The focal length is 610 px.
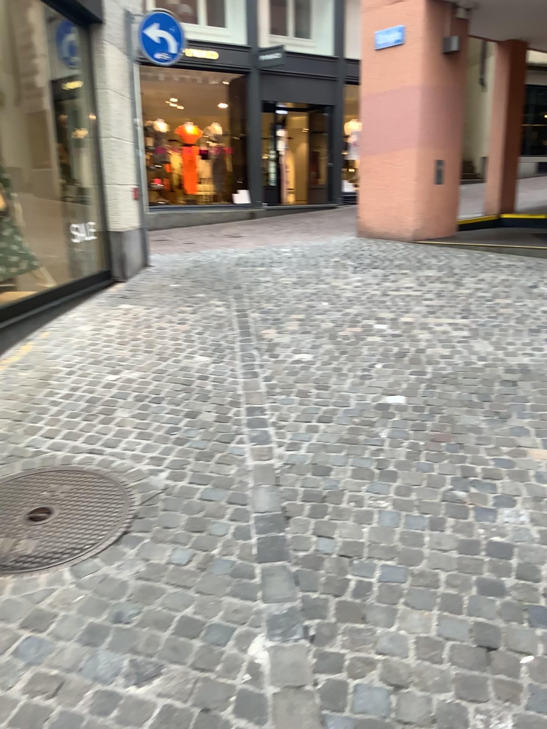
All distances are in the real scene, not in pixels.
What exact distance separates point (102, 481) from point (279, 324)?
239cm

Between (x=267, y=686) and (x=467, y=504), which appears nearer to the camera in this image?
(x=267, y=686)

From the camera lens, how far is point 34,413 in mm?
3322

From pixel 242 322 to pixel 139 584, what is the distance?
301cm

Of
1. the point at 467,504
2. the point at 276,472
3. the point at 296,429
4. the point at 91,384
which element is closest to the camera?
the point at 467,504

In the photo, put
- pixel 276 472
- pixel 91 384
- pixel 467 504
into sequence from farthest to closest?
pixel 91 384
pixel 276 472
pixel 467 504

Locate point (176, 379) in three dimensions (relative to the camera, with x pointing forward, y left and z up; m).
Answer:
(3.76, 0.60, -0.14)

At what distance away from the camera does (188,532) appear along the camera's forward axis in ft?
7.68

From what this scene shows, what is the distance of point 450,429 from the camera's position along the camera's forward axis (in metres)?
3.03

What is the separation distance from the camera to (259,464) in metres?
2.82

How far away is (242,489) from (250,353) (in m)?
1.70

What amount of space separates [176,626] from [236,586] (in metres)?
0.25

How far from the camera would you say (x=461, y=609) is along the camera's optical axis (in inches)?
75.1

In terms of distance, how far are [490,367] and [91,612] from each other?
2768 millimetres

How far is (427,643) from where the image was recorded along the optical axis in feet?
5.89

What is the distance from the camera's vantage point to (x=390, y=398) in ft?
11.2

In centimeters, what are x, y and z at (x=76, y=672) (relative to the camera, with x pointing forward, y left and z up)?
(172, 55, -90)

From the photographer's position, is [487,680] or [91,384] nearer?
[487,680]

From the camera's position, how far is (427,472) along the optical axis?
2.67 meters

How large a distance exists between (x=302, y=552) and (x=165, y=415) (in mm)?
1328

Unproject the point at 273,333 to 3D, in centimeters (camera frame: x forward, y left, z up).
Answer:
(460, -1, 18)

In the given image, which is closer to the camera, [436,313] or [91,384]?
[91,384]

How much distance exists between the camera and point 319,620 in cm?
191
